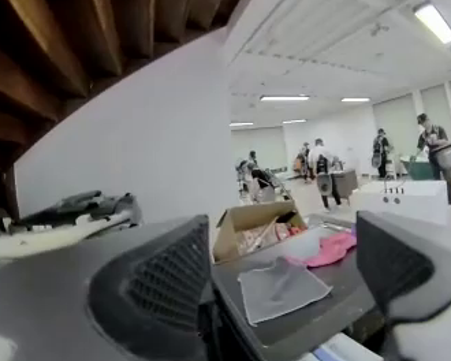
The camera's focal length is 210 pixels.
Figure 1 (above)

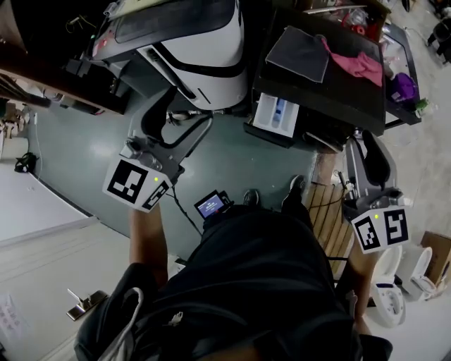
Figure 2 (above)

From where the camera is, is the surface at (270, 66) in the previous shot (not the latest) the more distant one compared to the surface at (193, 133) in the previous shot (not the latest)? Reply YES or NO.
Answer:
YES
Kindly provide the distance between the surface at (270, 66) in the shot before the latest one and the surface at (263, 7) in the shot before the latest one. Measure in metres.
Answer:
1.70 m
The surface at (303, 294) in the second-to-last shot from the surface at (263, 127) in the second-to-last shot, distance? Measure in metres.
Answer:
4.98 m
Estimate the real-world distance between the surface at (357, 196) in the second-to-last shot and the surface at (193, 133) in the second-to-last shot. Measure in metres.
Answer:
3.11 m
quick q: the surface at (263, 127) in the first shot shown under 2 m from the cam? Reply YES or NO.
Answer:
NO
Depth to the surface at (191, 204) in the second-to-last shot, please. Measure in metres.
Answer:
1.69 m
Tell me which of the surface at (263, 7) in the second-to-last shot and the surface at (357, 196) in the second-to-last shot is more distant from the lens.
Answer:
the surface at (357, 196) in the second-to-last shot
